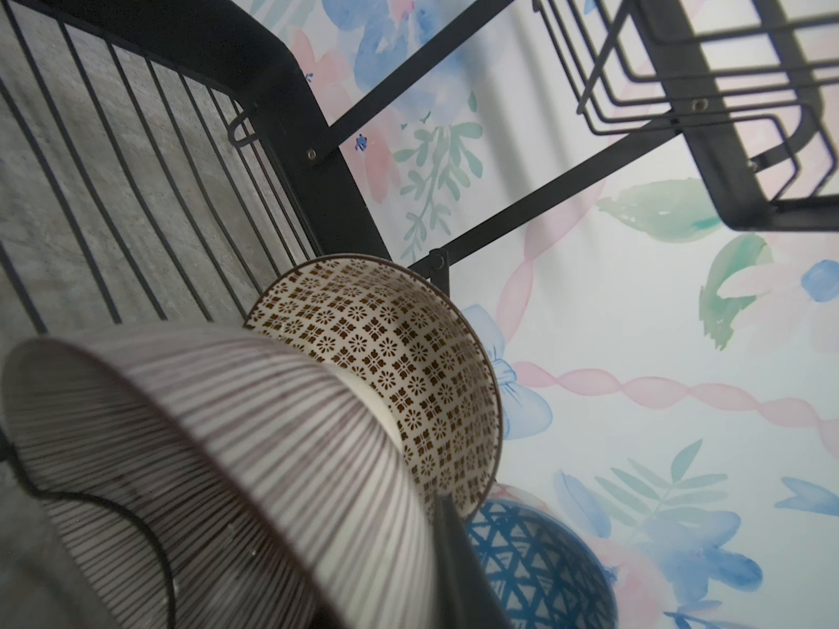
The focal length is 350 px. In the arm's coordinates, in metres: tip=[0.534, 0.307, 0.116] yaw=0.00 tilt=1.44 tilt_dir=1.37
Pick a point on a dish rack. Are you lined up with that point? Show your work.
Dish rack: pixel (666, 46)
Going straight down, the gripper lands at: (192, 579)
Offset right in the image ≈ -0.005 m (measured parallel to the ground, though from here the point appears right of the landing spot)
Offset up in the image ≈ 0.153 m
Image right, in the arm's axes = (cos(yaw), sin(yaw)) = (cos(0.00), sin(0.00)) = (1.000, 0.000)
Image up, in the arm's axes = (-sin(yaw), cos(yaw)) = (0.000, 1.000)
Move = offset right × image right + offset up × image up = -0.005 × (1.000, 0.000) + 0.153 × (0.000, 1.000) = (-0.005, 0.153) m
Goal = tip + move = (0.534, 0.307) + (-0.005, 0.153) = (0.529, 0.460) m
Length of the move = √((-0.005)² + 0.153²) = 0.153 m
Lined up (within 0.02 m)? 0.153 ≥ 0.02, so no
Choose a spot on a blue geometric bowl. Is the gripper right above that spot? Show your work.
Blue geometric bowl: pixel (575, 601)
Going straight down, the gripper lands at: (192, 579)
Offset right in the image ≈ 0.164 m
Offset up in the image ≈ 0.010 m (measured parallel to the ground, though from here the point appears below the landing spot)
Image right, in the arm's axes = (cos(yaw), sin(yaw)) = (cos(0.00), sin(0.00)) = (1.000, 0.000)
Image up, in the arm's axes = (-sin(yaw), cos(yaw)) = (0.000, 1.000)
Move = offset right × image right + offset up × image up = 0.164 × (1.000, 0.000) + 0.010 × (0.000, 1.000) = (0.164, 0.010) m
Goal = tip + move = (0.534, 0.307) + (0.164, 0.010) = (0.698, 0.317) m
Length of the move = √(0.164² + 0.010²) = 0.164 m
Lined up (within 0.02 m)? 0.164 ≥ 0.02, so no
